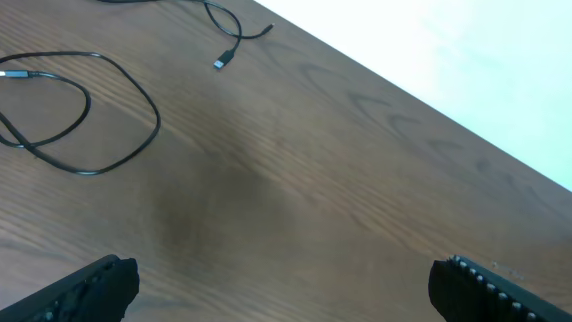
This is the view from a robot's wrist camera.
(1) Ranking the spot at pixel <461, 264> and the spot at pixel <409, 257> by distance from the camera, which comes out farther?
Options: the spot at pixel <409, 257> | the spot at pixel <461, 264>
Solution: the spot at pixel <409, 257>
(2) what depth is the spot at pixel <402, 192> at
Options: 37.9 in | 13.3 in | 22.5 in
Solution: 22.5 in
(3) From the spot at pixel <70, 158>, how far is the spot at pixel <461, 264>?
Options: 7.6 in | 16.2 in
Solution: 16.2 in
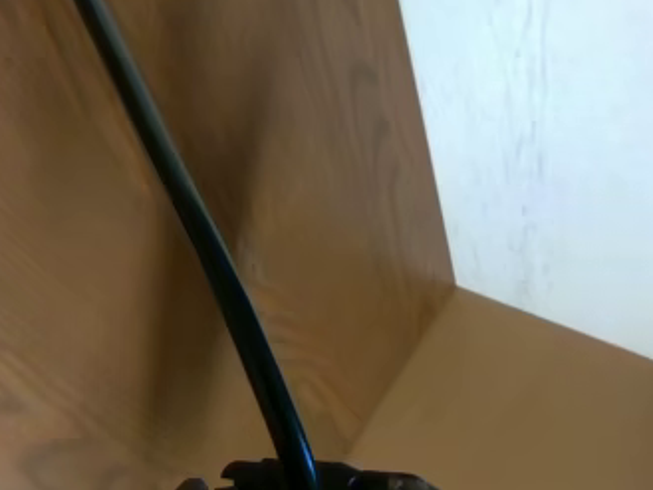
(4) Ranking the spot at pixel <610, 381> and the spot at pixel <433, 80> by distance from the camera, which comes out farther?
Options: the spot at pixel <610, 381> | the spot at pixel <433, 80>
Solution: the spot at pixel <610, 381>
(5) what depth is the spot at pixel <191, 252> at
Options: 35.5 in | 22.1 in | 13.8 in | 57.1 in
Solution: 22.1 in
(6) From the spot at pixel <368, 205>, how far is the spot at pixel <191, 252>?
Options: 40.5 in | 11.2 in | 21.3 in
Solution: 11.2 in
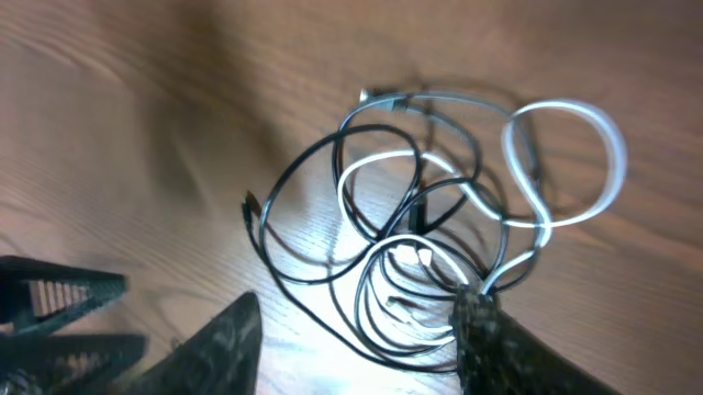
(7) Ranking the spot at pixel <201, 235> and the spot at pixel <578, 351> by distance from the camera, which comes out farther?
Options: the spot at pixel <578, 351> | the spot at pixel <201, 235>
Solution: the spot at pixel <201, 235>
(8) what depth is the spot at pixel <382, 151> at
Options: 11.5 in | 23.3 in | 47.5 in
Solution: 11.5 in
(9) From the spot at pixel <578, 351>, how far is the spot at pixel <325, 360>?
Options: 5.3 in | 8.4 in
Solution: 8.4 in
